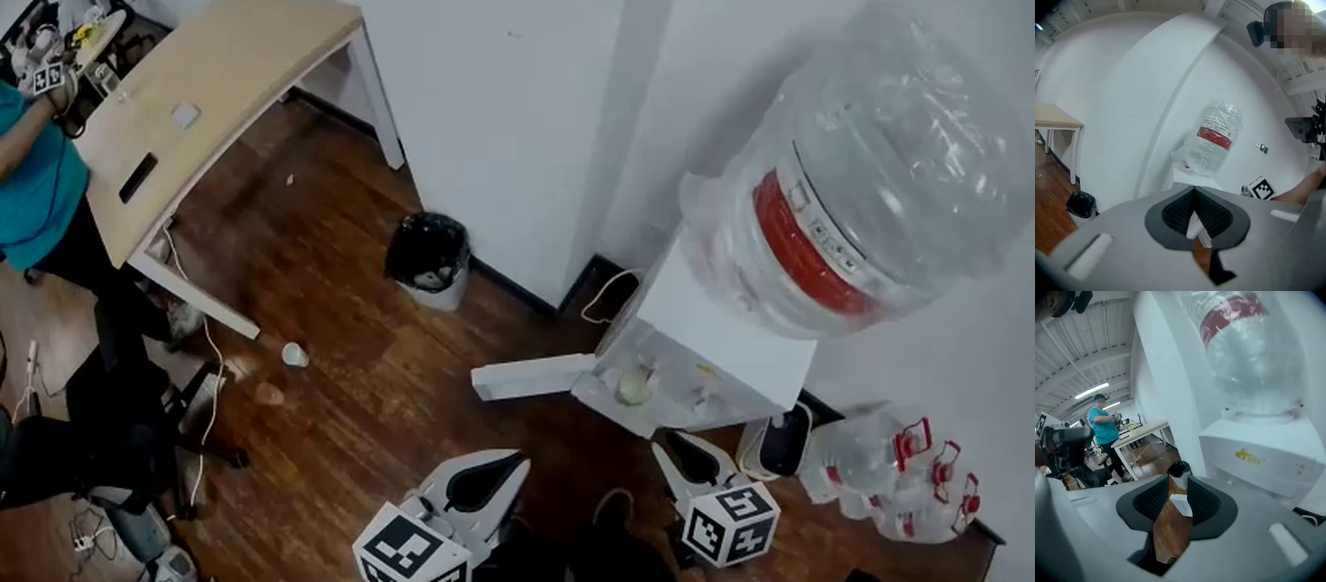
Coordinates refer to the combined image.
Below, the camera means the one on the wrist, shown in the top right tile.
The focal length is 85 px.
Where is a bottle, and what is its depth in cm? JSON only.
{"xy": [1211, 144], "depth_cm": 44.1}
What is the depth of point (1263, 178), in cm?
21.6
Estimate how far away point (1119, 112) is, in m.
0.418
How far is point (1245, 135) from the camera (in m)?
1.028
